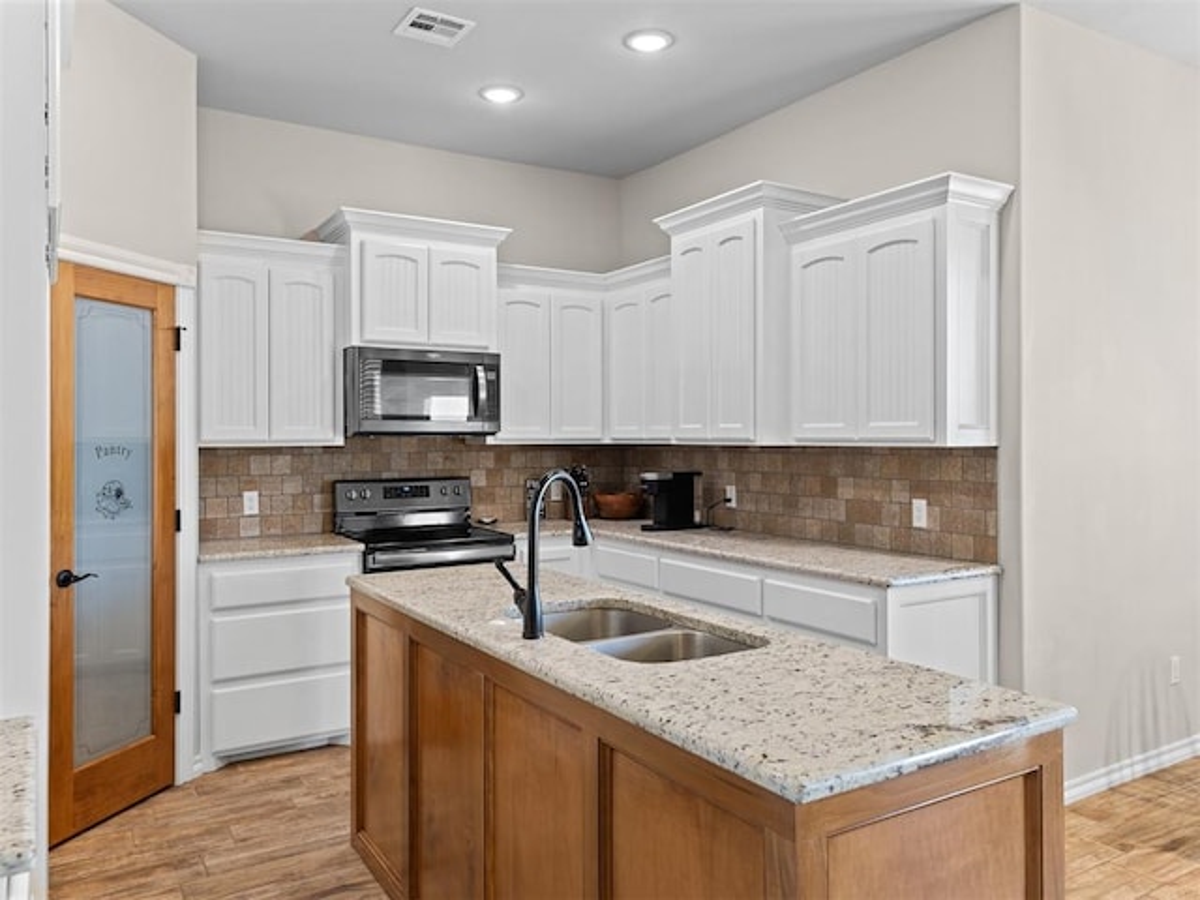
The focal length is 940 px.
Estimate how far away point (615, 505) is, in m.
5.46
